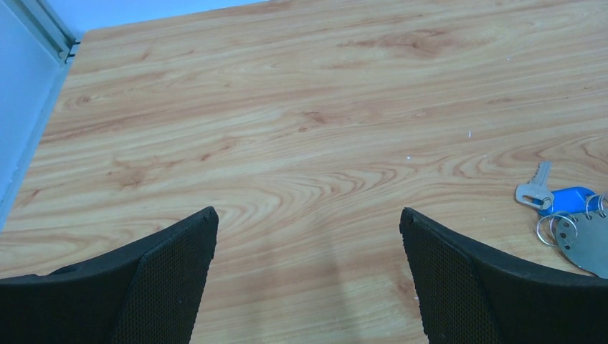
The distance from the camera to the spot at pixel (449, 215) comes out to 24cm.
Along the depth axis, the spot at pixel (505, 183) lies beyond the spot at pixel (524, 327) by 19cm.
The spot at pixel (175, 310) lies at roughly 10cm from the camera.
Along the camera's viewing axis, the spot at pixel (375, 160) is 27cm out.
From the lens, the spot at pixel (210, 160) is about 29cm away.
